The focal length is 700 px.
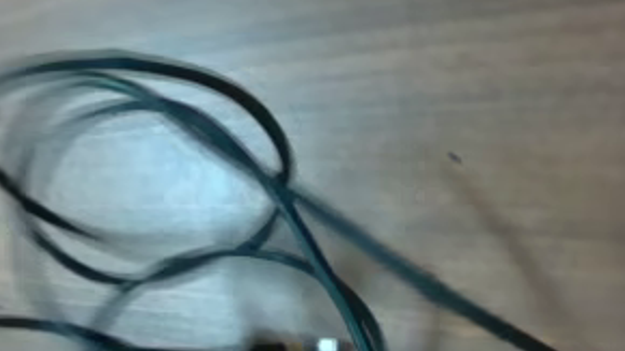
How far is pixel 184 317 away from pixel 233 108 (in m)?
0.121

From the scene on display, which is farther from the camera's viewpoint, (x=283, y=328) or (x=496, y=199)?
(x=283, y=328)

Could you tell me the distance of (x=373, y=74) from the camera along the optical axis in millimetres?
358

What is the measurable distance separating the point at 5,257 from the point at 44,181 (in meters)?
0.062

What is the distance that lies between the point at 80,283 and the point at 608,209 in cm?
30.0

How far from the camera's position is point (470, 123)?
0.332 meters

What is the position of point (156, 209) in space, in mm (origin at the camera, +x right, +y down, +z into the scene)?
(-94, 21, 409)

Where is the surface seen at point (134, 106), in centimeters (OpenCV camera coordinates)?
(-11.2, -4.3, 43.0)

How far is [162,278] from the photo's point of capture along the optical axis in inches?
15.75

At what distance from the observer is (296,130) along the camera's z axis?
14.71 inches

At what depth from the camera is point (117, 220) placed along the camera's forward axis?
422 mm

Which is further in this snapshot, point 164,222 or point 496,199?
point 164,222

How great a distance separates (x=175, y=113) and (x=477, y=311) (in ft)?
0.673

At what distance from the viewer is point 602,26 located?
0.313 m

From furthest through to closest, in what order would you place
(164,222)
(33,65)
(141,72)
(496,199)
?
(33,65) → (141,72) → (164,222) → (496,199)

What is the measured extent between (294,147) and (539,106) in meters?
0.122

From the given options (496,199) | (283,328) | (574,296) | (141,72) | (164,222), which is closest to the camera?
(574,296)

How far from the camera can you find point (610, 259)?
29.8cm

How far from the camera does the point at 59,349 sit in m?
0.428

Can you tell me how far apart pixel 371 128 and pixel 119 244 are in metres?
0.174

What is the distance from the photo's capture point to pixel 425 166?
1.114ft

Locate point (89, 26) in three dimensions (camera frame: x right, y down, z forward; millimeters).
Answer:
(-152, -101, 459)

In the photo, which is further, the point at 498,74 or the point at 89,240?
the point at 89,240
